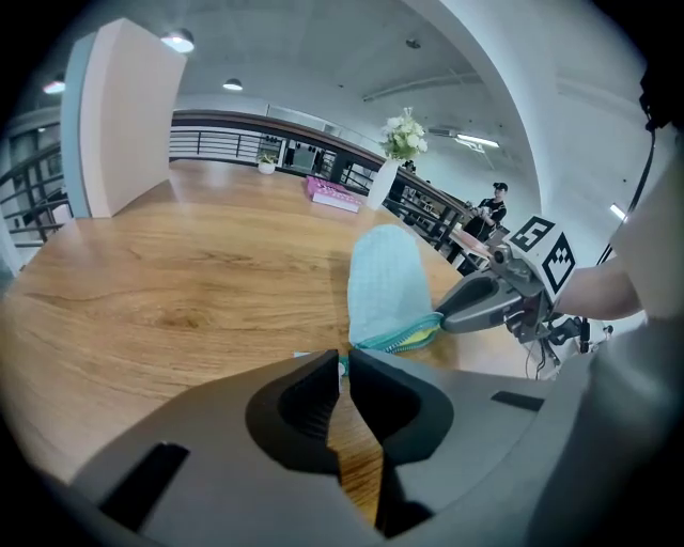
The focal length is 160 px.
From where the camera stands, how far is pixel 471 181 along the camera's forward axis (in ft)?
11.551

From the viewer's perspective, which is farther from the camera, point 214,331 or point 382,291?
point 382,291

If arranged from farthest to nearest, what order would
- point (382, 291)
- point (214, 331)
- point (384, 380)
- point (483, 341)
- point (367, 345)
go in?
point (483, 341)
point (382, 291)
point (367, 345)
point (214, 331)
point (384, 380)

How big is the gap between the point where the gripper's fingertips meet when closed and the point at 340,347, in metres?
0.042

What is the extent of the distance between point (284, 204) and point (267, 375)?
14.61 inches

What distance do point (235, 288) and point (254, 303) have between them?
0.092 ft

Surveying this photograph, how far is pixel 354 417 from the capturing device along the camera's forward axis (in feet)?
0.334

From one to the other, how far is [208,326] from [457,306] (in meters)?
0.288

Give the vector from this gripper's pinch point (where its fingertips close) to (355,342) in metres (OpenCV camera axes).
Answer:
(0.004, 0.016, 0.040)

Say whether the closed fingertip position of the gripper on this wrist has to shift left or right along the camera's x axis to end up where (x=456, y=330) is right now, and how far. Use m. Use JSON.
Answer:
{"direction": "right", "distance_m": 0.129}

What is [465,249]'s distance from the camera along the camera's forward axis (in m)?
1.383

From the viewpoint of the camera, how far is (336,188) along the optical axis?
55.4 cm

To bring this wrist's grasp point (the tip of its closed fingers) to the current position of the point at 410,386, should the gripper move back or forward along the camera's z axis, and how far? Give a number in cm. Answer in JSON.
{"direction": "back", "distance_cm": 5.3}

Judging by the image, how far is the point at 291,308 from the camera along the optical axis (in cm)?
15.9

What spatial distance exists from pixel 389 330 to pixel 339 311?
0.060 metres

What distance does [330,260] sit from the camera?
0.250 m

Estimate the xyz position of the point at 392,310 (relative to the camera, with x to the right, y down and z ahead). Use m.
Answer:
(0.059, 0.046, 0.186)

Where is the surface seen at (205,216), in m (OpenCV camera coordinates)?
(-0.232, -0.094, 0.216)

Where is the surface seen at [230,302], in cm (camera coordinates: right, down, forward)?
(-10.9, 3.0, 13.6)

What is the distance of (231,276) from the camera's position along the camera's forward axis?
0.517ft

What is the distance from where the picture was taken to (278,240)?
0.781ft

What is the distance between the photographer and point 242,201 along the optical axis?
0.975 ft

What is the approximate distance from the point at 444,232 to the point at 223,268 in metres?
1.792

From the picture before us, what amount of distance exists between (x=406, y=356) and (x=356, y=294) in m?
0.091

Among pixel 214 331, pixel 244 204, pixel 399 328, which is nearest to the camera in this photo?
pixel 214 331

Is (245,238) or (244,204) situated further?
(244,204)
